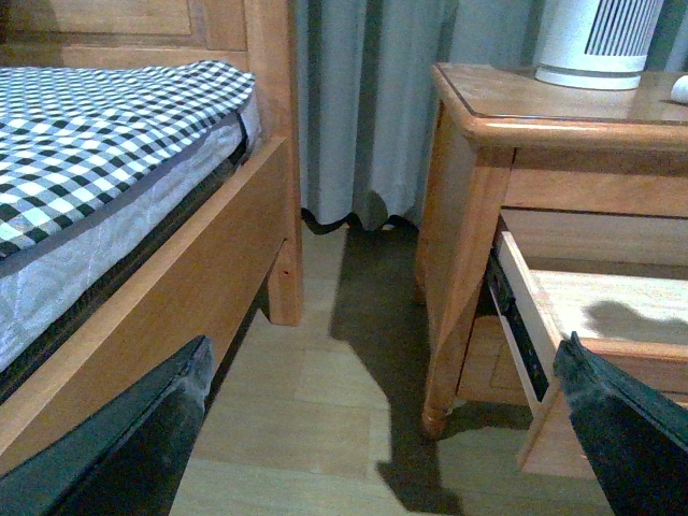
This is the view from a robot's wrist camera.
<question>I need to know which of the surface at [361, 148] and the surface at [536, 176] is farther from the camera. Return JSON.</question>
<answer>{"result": "surface at [361, 148]"}</answer>
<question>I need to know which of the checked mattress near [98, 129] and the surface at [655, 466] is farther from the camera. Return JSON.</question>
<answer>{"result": "checked mattress near [98, 129]"}</answer>
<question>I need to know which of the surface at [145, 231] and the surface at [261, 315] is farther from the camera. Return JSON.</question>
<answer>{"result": "surface at [261, 315]"}</answer>
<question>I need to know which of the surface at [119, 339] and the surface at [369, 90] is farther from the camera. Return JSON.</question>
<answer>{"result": "surface at [369, 90]"}</answer>
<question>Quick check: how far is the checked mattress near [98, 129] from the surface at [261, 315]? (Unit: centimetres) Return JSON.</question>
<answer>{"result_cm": 55.8}</answer>
